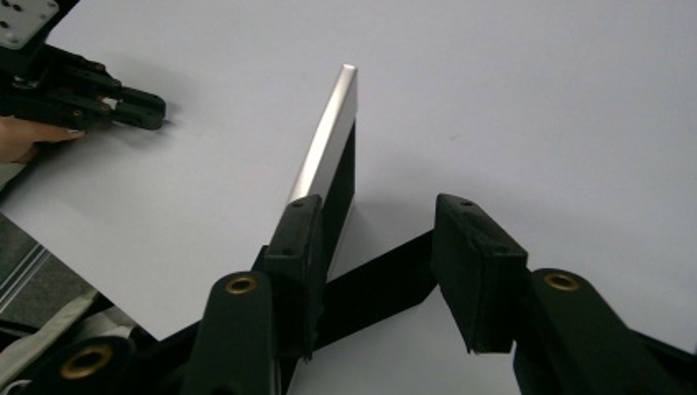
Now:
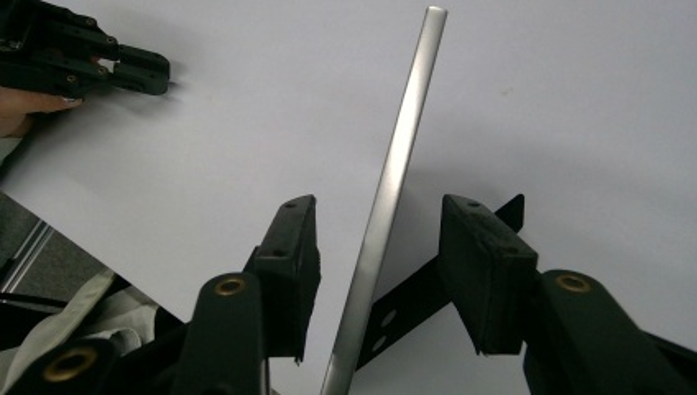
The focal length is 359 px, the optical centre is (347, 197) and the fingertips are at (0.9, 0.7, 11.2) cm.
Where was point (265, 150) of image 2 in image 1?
[245, 181]
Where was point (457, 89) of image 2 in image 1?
[412, 133]
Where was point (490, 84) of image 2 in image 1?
[440, 130]
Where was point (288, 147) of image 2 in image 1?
[266, 178]
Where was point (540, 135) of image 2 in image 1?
[482, 175]
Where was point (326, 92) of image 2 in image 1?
[301, 133]
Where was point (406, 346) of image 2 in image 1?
[353, 346]
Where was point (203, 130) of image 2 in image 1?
[190, 162]
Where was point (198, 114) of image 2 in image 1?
[187, 148]
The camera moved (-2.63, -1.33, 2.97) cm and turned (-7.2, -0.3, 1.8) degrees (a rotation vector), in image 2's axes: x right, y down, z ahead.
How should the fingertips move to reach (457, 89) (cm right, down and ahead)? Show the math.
Same point in image 1: (412, 133)
Lens distortion: small
With the camera's turn undone = (412, 133) rotated by (7.2, 0.3, -1.8) degrees = (413, 83)
Disparity in x = 413 - 457 = -44 px
Pixels from centre = 413 - 347 = 66 px
Depth = (focal length × move right - pixels from centre × move ahead) / disparity = (359 × (-2.63) - 66 × 2.97) / (-44) = (-944.17 - 196.02) / (-44) = -1140.19 / (-44) = 25.9 cm
Right of the camera = (x - centre x) × depth / focal length = (457 - 347) × 25.9 / 359 = 7.9 cm
Down from the camera = (y - centre y) × depth / focal length = (89 - 197) × 25.9 / 359 = -7.8 cm
From the fingertips = (right, down, depth) - fingertips = (7.9, -7.8, 25.9) - (0.9, 0.7, 11.2) = (7.0, -8.5, 14.7) cm
Between the fingers? no
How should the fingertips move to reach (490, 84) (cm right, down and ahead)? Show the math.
Same point in image 1: (440, 130)
Lens distortion: small
With the camera's turn undone = (440, 130) rotated by (7.2, 0.3, -1.8) degrees = (442, 79)
Disparity in x = 442 - 490 = -48 px
Pixels from centre = 442 - 347 = 95 px
Depth = (focal length × move right - pixels from centre × move ahead) / disparity = (359 × (-2.63) - 95 × 2.97) / (-48) = (-944.17 - 282.15) / (-48) = -1226.32 / (-48) = 25.5 cm
Right of the camera = (x - centre x) × depth / focal length = (490 - 347) × 25.5 / 359 = 10.2 cm
Down from the camera = (y - centre y) × depth / focal length = (84 - 197) × 25.5 / 359 = -8.0 cm
From the fingertips = (right, down, depth) - fingertips = (10.2, -8.0, 25.5) - (0.9, 0.7, 11.2) = (9.3, -8.7, 14.3) cm
Between the fingers? no
